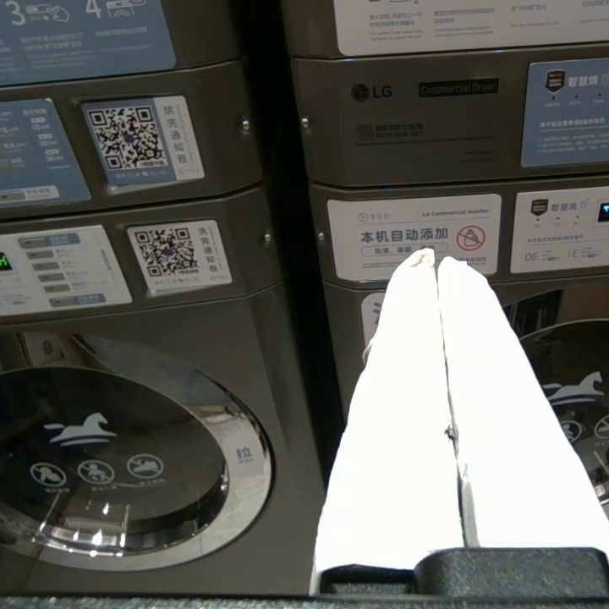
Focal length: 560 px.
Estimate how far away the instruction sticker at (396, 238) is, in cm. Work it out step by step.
True size ≈ 19.1 cm
Edge pixels: (332, 241), (498, 234)
Size in pixels = √((498 − 332)² + (241 − 234)²) = 166 px
Distance from the camera = focal length × true size / size in pixels = 560 × 19.1 / 166 = 64.4 cm
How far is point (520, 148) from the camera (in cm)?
57.4
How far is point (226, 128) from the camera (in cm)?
56.9
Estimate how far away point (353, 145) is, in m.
0.570
